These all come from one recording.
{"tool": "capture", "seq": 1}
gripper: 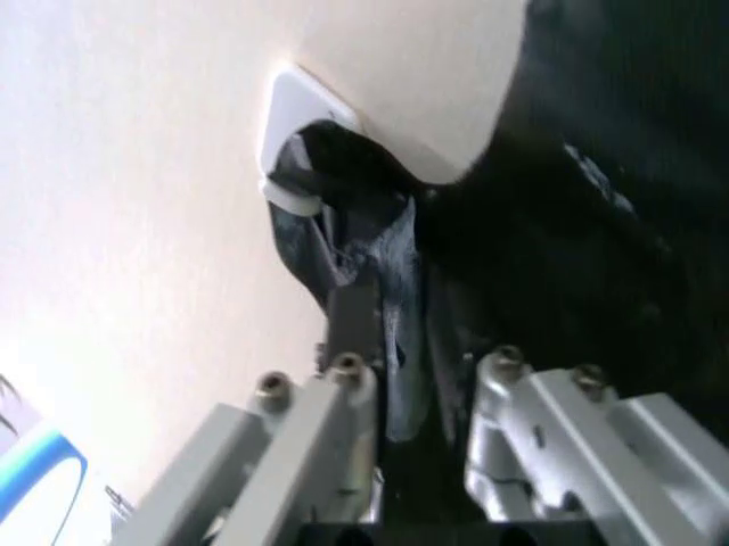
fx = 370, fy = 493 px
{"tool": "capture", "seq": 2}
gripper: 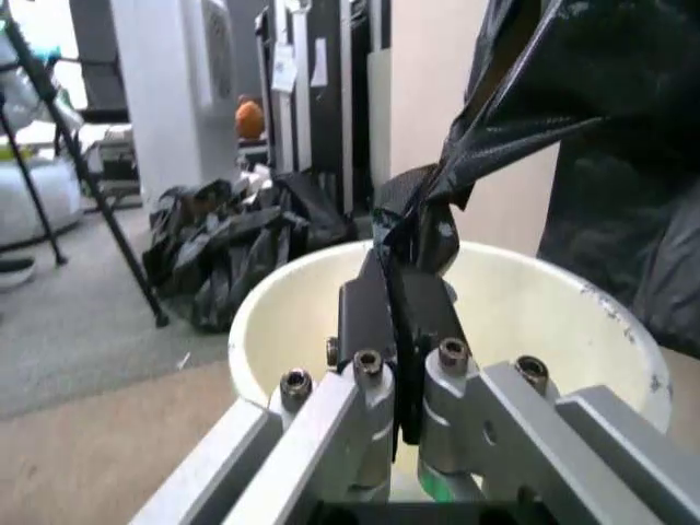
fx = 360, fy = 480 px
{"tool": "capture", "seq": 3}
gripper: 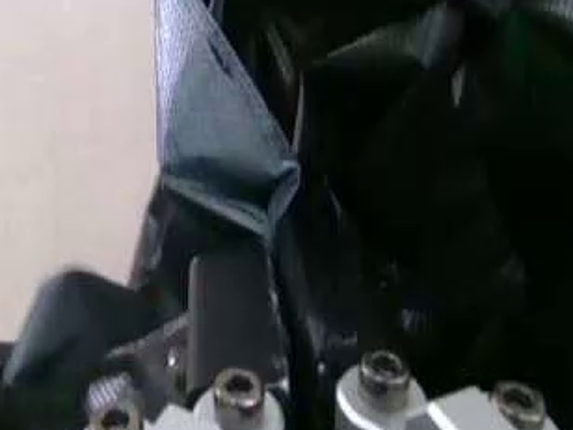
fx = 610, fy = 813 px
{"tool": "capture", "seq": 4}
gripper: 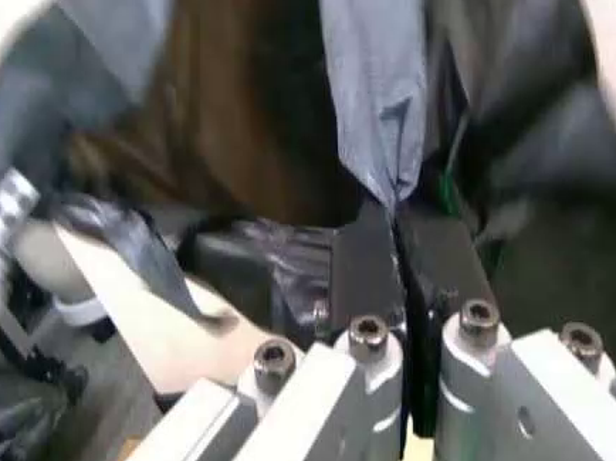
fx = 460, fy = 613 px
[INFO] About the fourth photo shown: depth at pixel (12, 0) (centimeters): 58.4
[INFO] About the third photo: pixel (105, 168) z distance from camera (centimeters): 39.1
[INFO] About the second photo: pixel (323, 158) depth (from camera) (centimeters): 124.0
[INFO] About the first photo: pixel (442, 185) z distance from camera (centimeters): 14.7
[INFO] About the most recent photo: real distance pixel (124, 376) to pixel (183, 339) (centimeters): 39.9
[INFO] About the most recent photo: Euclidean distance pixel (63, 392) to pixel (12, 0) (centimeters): 55.8
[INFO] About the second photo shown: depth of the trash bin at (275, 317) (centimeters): 27.2
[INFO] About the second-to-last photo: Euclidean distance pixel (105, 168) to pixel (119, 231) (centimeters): 3.3
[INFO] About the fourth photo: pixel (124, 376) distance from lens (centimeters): 111.2
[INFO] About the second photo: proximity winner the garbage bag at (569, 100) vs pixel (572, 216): garbage bag at (569, 100)
